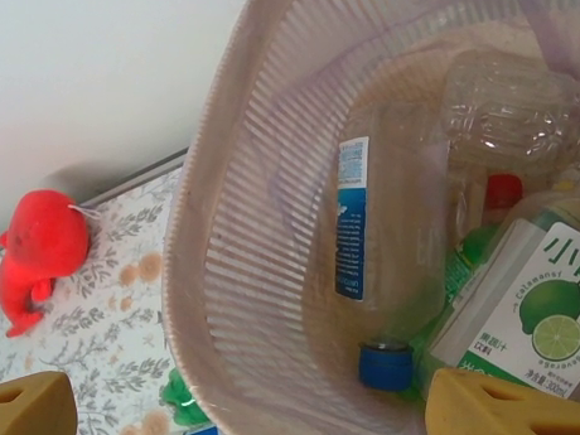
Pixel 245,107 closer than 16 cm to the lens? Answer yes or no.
No.
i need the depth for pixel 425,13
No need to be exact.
28 cm.
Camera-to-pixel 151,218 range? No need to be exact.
66 cm.
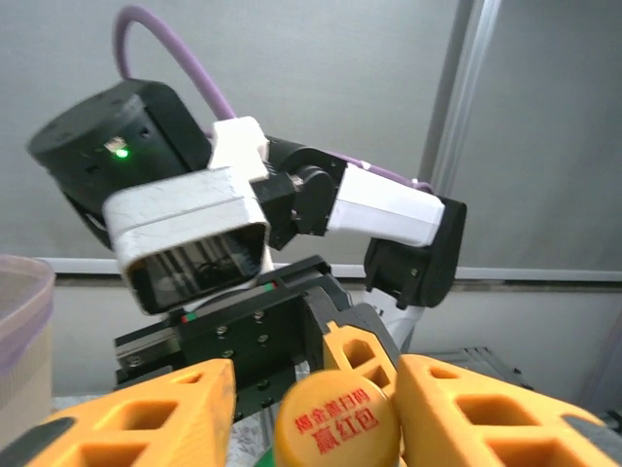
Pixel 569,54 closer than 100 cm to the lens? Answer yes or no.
Yes.
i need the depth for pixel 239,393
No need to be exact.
17 cm.
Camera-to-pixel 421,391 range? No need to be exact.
7 cm.
